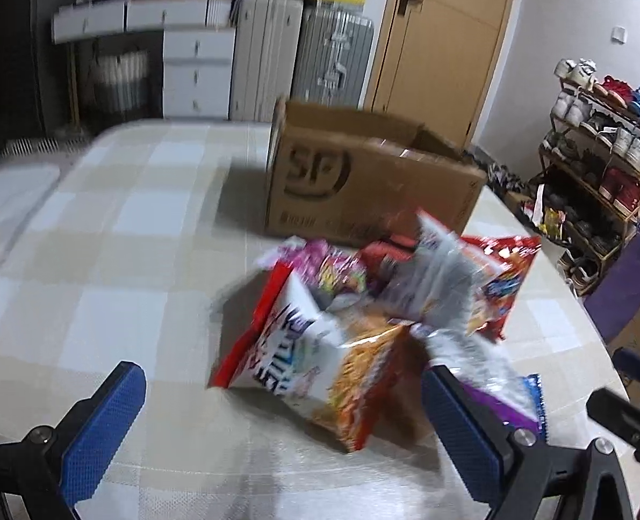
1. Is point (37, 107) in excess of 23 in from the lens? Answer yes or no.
yes
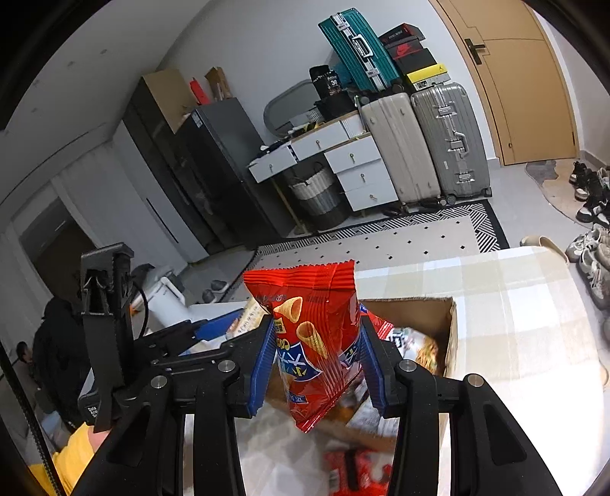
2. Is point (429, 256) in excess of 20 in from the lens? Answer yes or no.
yes
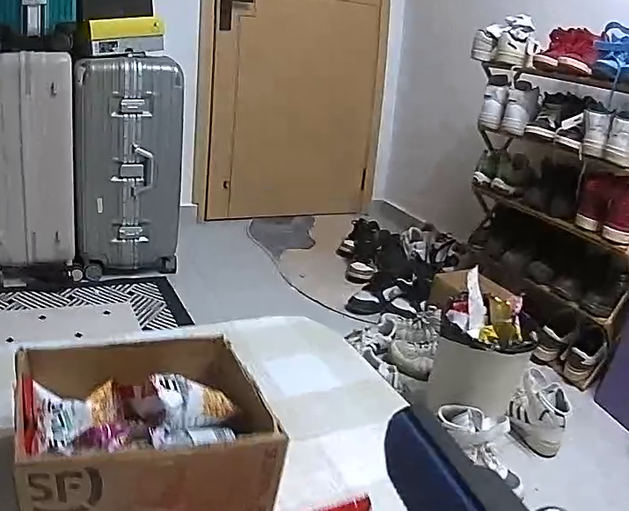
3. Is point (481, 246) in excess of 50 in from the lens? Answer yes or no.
yes
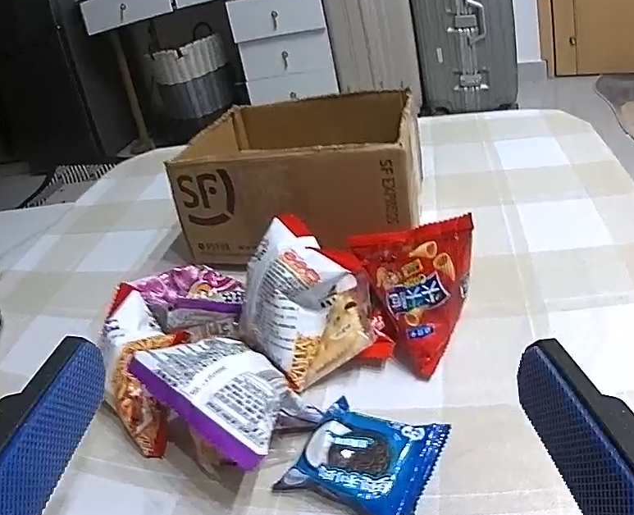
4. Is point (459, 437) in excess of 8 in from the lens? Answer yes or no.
yes
